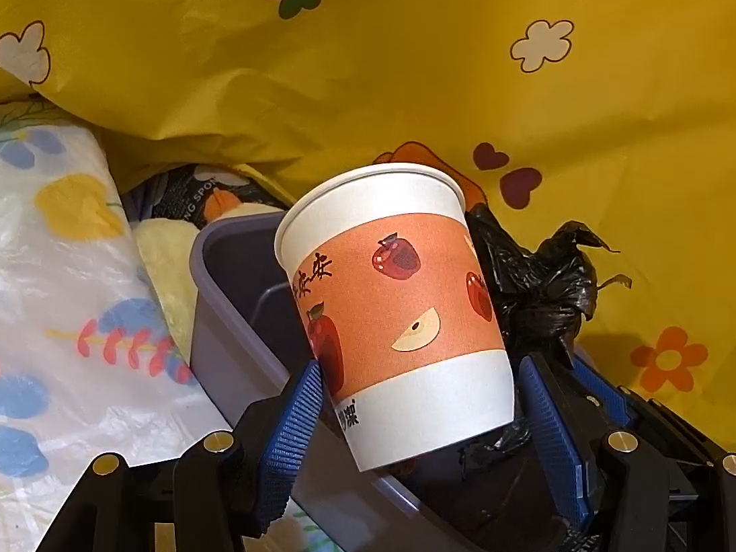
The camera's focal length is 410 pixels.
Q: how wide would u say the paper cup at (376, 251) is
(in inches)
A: ~2.1 in
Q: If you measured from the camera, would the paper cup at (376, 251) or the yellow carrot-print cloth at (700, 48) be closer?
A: the paper cup
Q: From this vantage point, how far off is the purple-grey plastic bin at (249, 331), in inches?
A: ~6.2 in
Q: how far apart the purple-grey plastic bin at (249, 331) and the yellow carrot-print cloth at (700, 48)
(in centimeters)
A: ~42.0 cm
